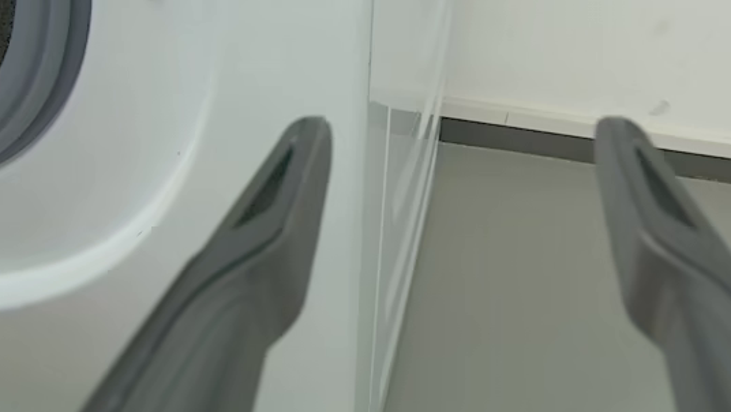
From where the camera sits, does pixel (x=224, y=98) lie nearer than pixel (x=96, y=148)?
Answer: Yes.
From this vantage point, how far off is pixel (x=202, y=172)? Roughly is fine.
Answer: About 333 mm.
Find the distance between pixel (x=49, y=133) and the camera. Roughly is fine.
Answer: About 369 mm.
